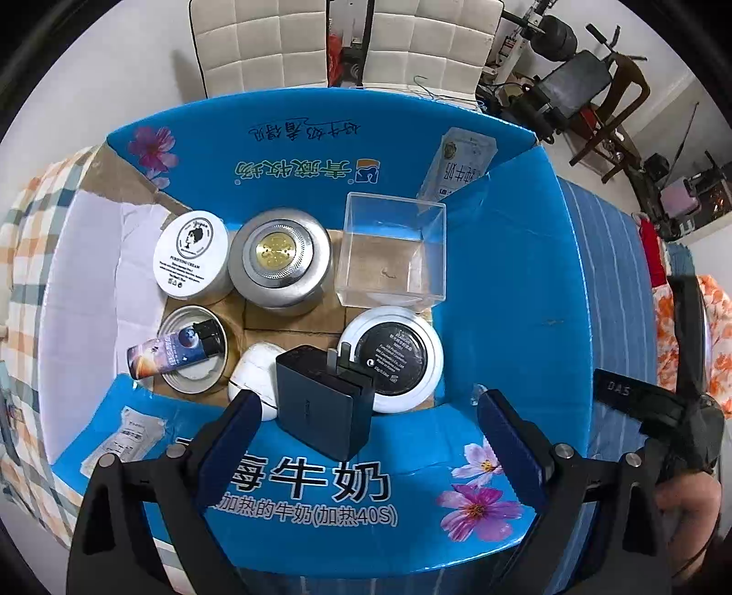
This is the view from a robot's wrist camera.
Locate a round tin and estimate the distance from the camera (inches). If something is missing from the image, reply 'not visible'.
(280, 258), 6.5 in
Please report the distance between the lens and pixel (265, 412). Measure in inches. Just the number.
7.0
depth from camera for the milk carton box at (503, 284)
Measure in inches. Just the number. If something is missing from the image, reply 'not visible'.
6.8
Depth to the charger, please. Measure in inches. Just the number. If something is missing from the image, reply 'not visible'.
6.0
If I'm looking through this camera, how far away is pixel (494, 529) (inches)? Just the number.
4.0
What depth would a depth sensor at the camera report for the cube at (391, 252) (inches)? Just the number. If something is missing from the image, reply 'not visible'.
8.9
